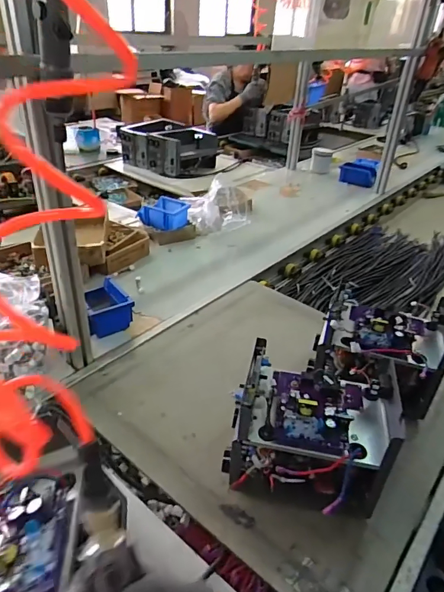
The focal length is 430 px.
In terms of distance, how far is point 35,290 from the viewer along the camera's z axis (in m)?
0.76

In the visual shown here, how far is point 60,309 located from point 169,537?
42.9cm

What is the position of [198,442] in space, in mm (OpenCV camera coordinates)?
(-40, 251, 728)

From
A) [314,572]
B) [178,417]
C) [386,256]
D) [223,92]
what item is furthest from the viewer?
[223,92]

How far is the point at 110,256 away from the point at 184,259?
25.1 cm

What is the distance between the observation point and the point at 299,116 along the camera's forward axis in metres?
1.89

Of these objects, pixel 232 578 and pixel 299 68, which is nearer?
pixel 232 578

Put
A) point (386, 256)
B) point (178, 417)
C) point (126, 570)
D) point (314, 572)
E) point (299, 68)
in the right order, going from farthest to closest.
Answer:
point (299, 68), point (386, 256), point (178, 417), point (314, 572), point (126, 570)

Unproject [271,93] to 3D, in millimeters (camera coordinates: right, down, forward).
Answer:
(204, -835, 1753)

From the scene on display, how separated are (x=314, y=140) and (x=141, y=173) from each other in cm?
121.2

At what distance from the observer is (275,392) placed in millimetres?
628

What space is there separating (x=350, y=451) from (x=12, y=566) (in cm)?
39.7

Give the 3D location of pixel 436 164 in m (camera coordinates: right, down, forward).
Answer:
(1.103, -0.677, 2.187)

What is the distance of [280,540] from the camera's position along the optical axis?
1.945ft

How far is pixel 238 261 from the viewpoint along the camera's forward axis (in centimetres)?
139.2

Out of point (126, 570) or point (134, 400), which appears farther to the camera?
point (134, 400)

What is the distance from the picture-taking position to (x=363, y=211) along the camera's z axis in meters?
1.65

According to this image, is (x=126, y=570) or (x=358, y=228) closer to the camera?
(x=126, y=570)

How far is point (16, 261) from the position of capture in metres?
1.13

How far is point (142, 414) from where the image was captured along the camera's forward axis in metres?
0.78

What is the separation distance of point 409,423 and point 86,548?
59.2 centimetres

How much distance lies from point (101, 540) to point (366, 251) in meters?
1.34

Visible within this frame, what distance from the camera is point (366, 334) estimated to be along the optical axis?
0.75 meters
